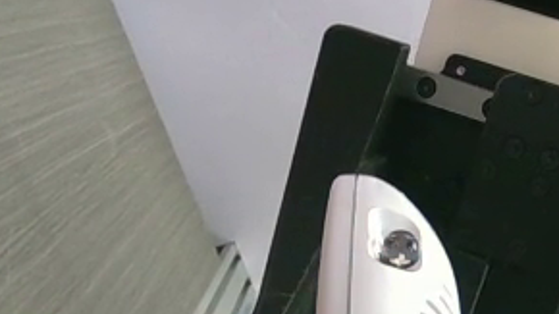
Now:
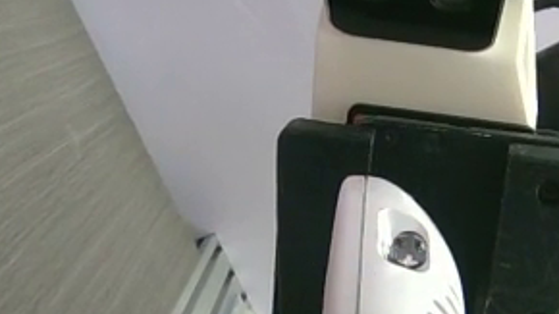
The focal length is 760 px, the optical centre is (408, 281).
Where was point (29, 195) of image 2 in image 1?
[67, 187]
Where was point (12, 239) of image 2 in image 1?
[49, 229]
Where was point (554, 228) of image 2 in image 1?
moved
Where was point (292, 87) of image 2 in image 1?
hidden
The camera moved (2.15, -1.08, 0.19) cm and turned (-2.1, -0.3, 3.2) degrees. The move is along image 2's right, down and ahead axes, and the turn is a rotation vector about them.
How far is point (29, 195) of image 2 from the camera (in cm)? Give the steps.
Match in image 1: (67, 187)
Lens distortion: small
Corrected for the turn = (67, 187) rotated by (2.1, 0.3, -3.2) degrees = (65, 178)
Shift in x = 65 − 29 = 36 px
Pixels from centre = 65 − 408 = -343 px
Depth = (focal length × move right − pixels from centre × move ahead) / shift = (760 × 2.15 − (-343) × 0.19) / 36 = (1634 − (-65.17)) / 36 = 1699.17 / 36 = 47.2 cm
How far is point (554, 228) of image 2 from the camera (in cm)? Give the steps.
Match in image 1: it moved, so can't triangulate
Depth ≈ 17.7 cm
